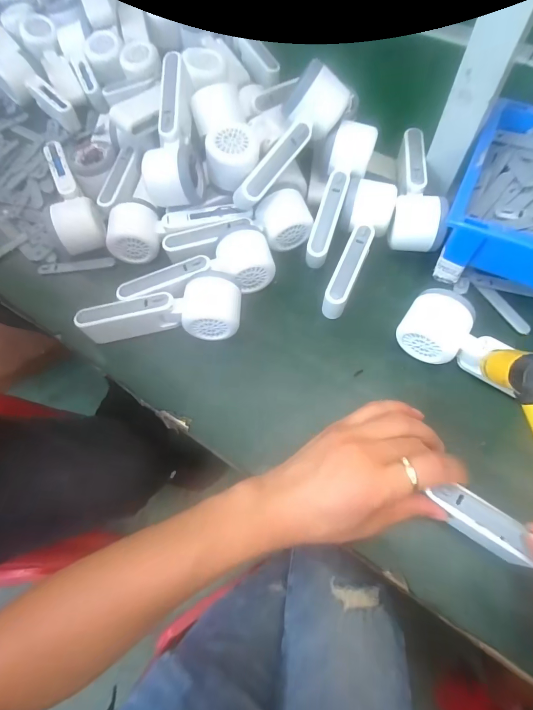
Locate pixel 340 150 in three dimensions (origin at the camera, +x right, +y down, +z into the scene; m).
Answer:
(0.084, -0.232, 0.427)

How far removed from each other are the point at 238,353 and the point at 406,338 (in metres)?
0.17

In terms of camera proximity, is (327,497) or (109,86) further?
(109,86)

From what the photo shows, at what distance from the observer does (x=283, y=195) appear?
414mm

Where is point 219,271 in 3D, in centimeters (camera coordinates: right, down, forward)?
(-4.9, -8.7, 39.1)

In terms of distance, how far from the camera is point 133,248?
427mm

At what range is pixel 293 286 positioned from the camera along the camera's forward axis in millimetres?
428

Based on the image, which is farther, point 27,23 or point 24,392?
point 24,392

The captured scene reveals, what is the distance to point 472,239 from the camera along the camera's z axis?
0.37 m

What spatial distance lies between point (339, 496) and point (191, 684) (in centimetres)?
29.6

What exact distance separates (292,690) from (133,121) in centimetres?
65.0

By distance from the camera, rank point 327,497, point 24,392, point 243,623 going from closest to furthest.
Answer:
point 327,497 → point 243,623 → point 24,392

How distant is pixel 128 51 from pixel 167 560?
66.2 centimetres

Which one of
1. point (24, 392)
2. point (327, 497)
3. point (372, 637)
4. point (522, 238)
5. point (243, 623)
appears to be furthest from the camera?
point (24, 392)

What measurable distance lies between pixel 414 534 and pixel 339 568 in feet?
0.44

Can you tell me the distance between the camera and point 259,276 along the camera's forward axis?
0.41 m

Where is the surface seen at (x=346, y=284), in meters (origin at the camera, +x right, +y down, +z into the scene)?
(0.083, -0.073, 0.386)

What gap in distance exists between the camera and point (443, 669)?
2.965 ft

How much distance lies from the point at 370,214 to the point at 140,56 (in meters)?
0.43

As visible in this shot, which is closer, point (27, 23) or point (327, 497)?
point (327, 497)

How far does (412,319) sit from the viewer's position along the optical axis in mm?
373

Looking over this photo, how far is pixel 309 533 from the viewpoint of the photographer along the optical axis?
0.27 m

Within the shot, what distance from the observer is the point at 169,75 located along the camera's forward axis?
1.347ft
